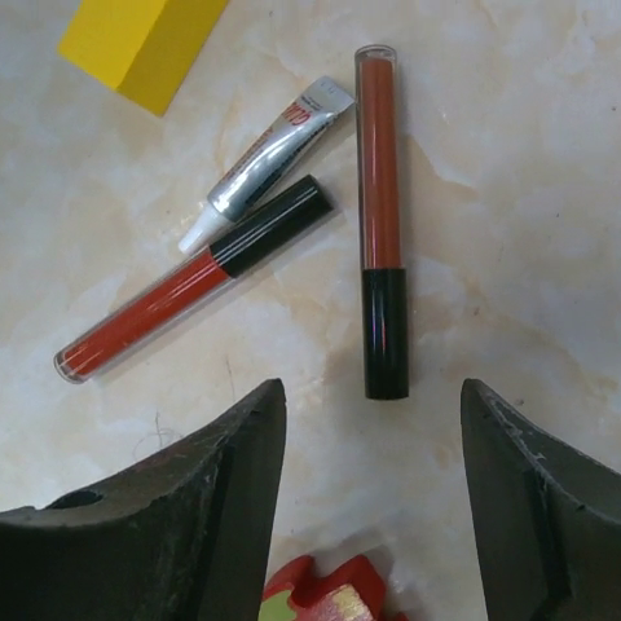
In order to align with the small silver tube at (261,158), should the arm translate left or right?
From what I can see, left.
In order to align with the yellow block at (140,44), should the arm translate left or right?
From what I can see, left.
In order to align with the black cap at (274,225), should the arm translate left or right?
From what I can see, left.
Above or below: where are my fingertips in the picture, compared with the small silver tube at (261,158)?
In the picture, the fingertips are below the small silver tube at (261,158).
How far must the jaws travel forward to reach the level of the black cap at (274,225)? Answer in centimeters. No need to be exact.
Roughly 5 cm ahead of the tips.
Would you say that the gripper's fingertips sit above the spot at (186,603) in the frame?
Yes.
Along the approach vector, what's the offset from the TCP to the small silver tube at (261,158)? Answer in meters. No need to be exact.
The small silver tube at (261,158) is 0.07 m ahead.
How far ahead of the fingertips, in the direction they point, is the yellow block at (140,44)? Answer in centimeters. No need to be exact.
8 cm along the approach axis.
